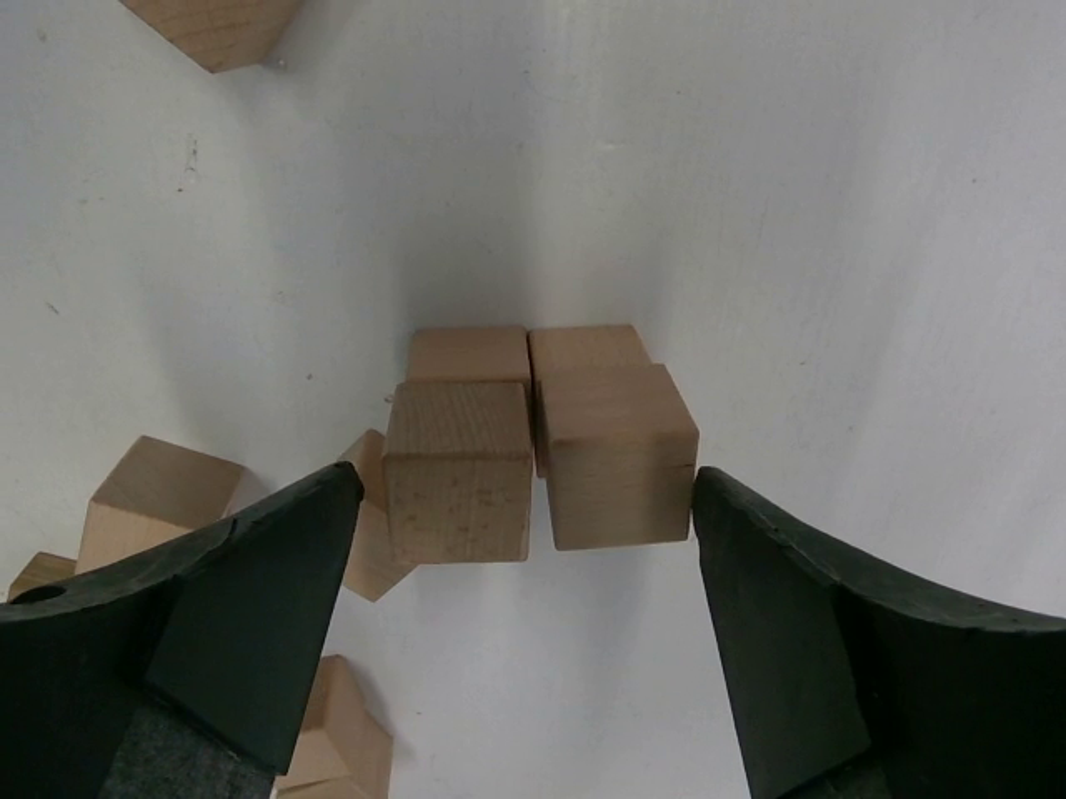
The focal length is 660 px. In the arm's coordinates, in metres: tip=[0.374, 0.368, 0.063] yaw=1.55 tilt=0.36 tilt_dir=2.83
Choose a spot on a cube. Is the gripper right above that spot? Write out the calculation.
Cube: pixel (457, 441)
Going straight down, the gripper lands at: (523, 477)
Gap right in the image ≈ -0.013 m
Gap up in the image ≈ 0.016 m
Image right, in the arm's axes = (cos(yaw), sin(yaw)) = (cos(1.55), sin(1.55)) = (0.021, 1.000)
Image up, in the arm's axes = (-sin(yaw), cos(yaw)) = (-1.000, 0.021)
Move = gap right * image right + gap up * image up = -0.013 * (0.021, 1.000) + 0.016 * (-1.000, 0.021) = (-0.016, -0.013) m
Target = tip + move = (0.374, 0.368) + (-0.016, -0.013) = (0.358, 0.355) m
Distance to move = sqrt((-0.016)^2 + (-0.013)^2) = 0.021 m
Lined up (within 0.02 m)? 0.021 >= 0.02, so no
